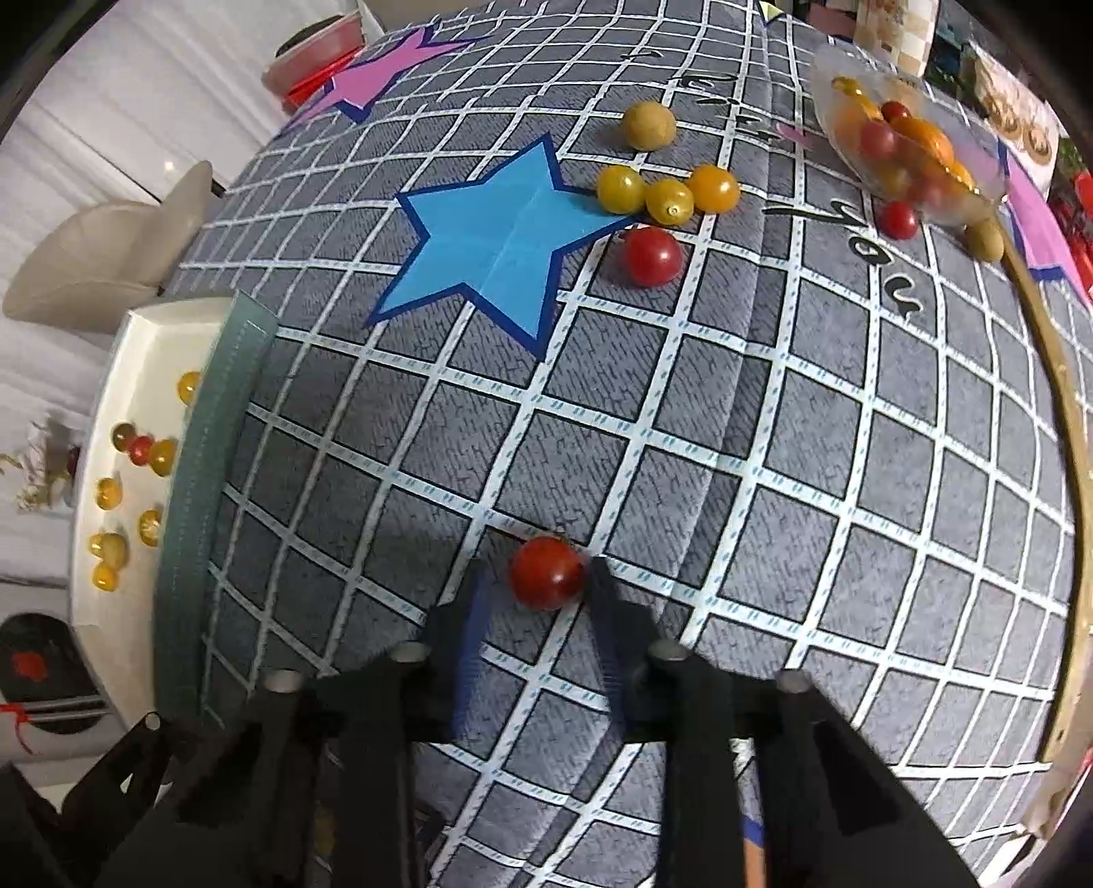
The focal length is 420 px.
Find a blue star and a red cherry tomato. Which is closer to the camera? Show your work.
Blue star: pixel (495, 236), depth ~ 16.5 cm
Red cherry tomato: pixel (544, 568), depth ~ 11.6 cm
Comparison: 11.6 < 16.5
Answer: red cherry tomato
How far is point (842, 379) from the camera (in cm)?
12.0
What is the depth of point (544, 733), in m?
0.121
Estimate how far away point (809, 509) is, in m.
0.116
